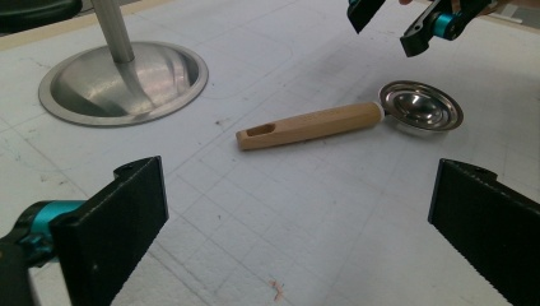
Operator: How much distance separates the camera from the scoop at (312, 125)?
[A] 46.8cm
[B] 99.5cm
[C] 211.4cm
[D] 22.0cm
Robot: D
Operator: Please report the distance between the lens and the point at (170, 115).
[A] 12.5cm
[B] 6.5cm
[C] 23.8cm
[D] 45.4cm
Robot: C
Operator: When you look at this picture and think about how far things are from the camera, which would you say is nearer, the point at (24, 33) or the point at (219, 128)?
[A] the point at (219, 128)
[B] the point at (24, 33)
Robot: A
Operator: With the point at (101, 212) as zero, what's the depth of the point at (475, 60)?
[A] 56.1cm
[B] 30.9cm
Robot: B
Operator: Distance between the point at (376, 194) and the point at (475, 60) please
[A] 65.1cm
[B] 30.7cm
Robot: B
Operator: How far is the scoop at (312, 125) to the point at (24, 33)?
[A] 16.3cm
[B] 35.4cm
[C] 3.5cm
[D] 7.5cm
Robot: B
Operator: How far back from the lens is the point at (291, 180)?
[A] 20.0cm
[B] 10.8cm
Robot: A
